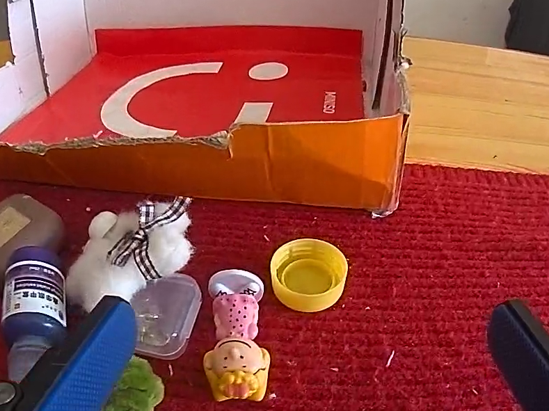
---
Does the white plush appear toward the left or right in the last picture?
left
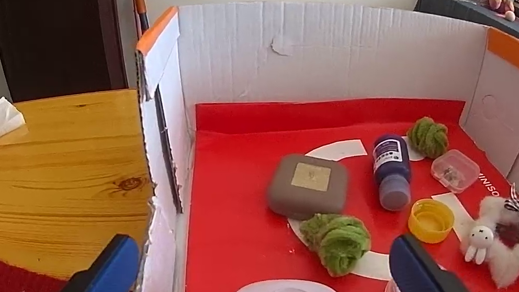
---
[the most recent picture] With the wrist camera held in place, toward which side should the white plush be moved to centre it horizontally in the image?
left
